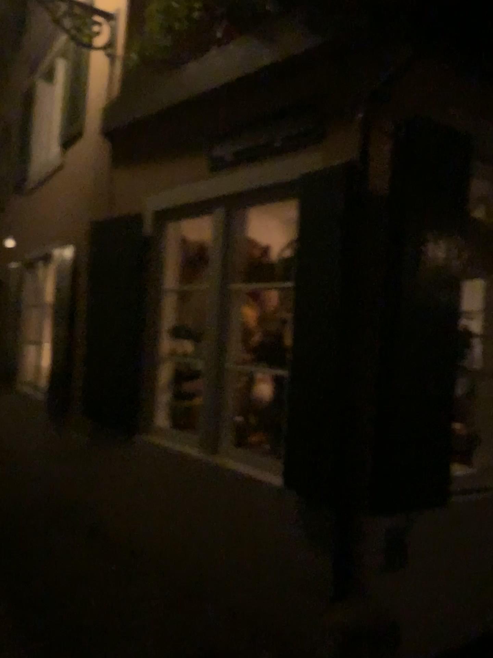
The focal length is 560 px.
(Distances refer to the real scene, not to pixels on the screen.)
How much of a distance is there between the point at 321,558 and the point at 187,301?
7.18ft

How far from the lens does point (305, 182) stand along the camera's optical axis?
2.76m

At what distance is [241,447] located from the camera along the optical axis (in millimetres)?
3369

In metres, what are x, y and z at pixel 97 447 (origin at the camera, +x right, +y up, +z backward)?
(-1.15, -0.97, -4.32)

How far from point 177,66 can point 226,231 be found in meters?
1.14

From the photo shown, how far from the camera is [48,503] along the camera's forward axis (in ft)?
15.5

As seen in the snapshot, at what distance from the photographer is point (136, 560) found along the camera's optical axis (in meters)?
3.60

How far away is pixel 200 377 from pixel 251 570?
1.16 m

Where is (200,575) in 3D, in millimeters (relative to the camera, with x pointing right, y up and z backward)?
(-261, -1464, -3223)

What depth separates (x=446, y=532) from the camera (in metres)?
2.67

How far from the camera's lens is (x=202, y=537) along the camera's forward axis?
10.6 ft

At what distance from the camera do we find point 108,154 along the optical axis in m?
4.45

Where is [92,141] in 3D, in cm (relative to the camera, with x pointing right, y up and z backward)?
(-132, 155, -481)

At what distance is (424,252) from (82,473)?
331 cm

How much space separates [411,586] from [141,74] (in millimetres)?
3639

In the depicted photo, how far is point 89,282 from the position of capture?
14.3 ft

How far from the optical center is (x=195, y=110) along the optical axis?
11.5ft

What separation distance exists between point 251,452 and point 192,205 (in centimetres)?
158
